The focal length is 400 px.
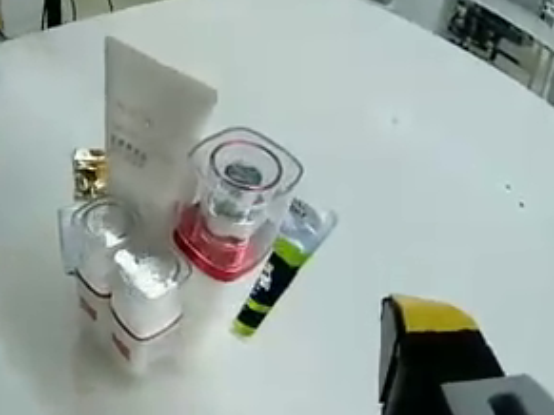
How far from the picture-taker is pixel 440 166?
19.79 inches

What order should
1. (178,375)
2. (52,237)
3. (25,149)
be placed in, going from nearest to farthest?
(178,375) < (52,237) < (25,149)

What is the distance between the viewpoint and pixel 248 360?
26.8cm

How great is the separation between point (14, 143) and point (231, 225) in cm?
29.9

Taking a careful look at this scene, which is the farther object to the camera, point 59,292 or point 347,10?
point 347,10

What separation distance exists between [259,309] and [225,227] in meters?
0.15

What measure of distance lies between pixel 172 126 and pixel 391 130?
431 mm

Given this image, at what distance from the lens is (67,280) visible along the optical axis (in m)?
0.26

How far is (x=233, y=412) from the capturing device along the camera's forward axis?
239 millimetres

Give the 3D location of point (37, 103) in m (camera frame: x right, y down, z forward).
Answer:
(-0.264, -0.111, 0.379)

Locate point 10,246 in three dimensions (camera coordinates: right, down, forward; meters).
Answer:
(-0.200, 0.038, 0.261)

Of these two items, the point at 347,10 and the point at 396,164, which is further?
the point at 347,10

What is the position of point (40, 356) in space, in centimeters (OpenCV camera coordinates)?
(-14.3, 10.6, 21.8)

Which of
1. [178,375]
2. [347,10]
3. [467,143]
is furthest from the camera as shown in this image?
[347,10]

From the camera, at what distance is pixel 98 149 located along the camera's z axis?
0.36m

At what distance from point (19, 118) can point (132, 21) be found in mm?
311

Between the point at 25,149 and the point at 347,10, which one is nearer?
the point at 25,149

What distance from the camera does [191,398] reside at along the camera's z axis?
0.24 metres

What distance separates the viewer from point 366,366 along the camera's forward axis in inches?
11.36

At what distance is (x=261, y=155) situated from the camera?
0.515 ft

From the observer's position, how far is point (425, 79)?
2.302 feet

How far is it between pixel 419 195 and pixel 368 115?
15.1 centimetres

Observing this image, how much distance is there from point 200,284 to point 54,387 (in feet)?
0.44
